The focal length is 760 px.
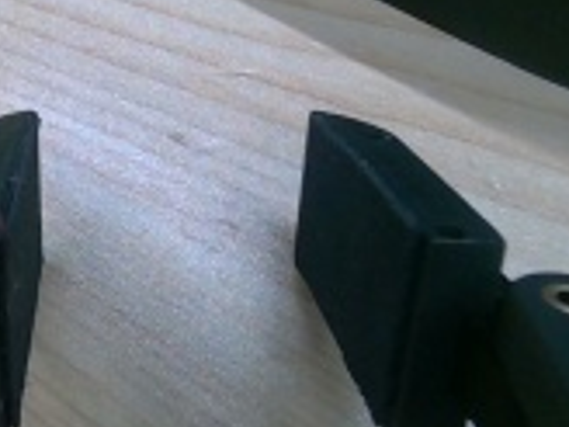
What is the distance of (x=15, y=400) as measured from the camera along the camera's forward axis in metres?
0.075

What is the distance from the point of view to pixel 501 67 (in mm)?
134

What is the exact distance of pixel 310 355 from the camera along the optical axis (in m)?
0.108

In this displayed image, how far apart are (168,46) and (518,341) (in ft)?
0.255

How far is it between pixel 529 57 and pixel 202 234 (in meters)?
0.061

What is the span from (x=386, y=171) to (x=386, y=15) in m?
0.059

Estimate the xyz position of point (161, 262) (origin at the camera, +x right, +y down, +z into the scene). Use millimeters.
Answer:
(-18, 7, 110)

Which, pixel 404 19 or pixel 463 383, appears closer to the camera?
pixel 463 383

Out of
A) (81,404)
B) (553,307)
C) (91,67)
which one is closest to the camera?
(553,307)

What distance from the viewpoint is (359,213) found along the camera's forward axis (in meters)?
0.087

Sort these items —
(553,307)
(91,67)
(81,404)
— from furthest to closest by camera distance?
(91,67) > (81,404) > (553,307)

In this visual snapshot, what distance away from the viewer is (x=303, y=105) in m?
0.126

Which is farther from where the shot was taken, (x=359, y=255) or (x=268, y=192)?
(x=268, y=192)

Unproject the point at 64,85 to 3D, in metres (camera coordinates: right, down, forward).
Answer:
(-0.037, -0.021, 0.121)

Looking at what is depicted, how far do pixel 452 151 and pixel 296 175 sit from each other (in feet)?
0.081

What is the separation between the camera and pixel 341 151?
91 millimetres

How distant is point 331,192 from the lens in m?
0.093

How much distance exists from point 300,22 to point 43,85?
0.151 feet

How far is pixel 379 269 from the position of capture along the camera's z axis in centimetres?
8.3

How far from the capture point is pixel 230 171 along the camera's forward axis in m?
0.118

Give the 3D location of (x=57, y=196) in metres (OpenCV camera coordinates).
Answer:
(-0.035, -0.002, 0.112)

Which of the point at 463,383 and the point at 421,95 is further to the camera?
the point at 421,95
